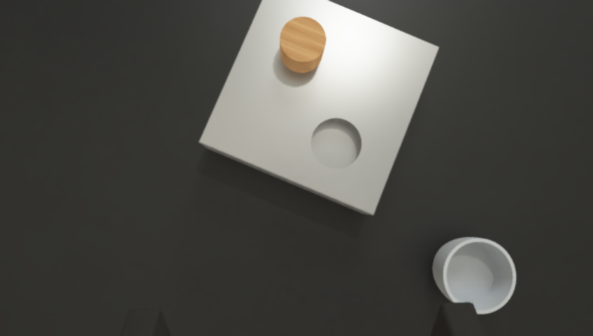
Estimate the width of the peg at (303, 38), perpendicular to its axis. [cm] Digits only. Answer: 2.2
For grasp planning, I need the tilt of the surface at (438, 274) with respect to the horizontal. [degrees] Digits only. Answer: 86
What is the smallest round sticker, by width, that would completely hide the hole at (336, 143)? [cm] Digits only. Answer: 2.6
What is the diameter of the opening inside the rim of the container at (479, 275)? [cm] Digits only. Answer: 3.5
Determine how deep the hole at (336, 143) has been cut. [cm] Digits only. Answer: 0.8
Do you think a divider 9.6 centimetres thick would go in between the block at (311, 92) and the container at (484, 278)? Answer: no
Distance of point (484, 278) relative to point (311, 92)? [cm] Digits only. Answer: 14.0
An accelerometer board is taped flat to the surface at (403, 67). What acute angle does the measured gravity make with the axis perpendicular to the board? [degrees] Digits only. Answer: 0
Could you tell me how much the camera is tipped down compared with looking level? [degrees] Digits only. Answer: 85
